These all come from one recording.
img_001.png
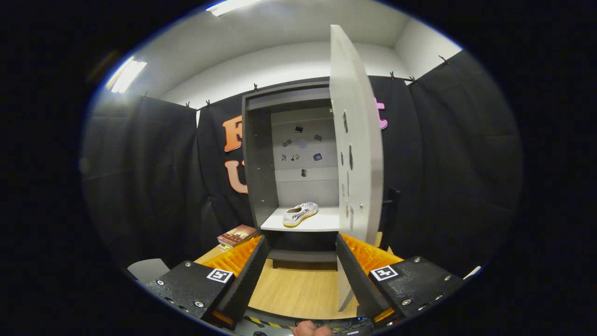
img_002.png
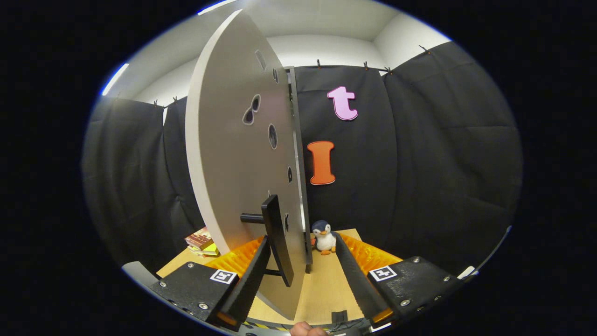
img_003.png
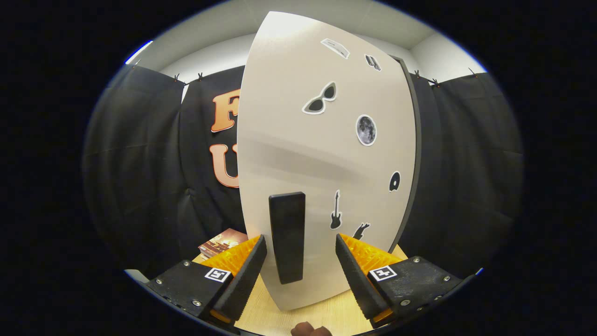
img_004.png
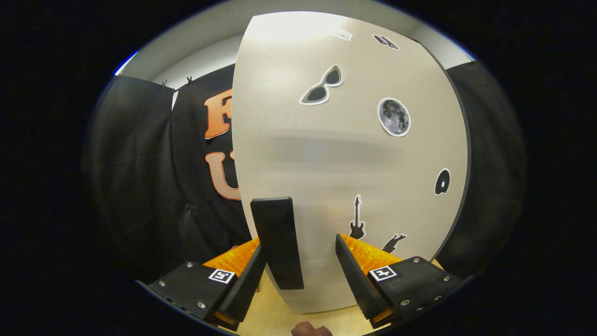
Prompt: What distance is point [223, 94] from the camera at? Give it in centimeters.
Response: 70 centimeters.

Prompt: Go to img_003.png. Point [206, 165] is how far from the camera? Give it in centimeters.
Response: 84 centimeters.

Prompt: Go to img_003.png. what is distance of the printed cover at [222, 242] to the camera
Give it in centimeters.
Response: 59 centimeters.

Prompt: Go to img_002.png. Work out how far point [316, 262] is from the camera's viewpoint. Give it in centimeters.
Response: 60 centimeters.

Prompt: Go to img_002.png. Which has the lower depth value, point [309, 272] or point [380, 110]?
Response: Point [309, 272].

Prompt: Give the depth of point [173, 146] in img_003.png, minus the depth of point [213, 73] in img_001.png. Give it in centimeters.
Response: -47 centimeters.

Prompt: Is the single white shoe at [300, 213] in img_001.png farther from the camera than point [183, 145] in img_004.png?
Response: No.

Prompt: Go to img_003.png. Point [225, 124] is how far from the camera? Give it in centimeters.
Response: 80 centimeters.

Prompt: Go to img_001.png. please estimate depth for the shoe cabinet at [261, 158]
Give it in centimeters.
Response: 69 centimeters.

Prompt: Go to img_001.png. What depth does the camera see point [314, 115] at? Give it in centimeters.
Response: 77 centimeters.

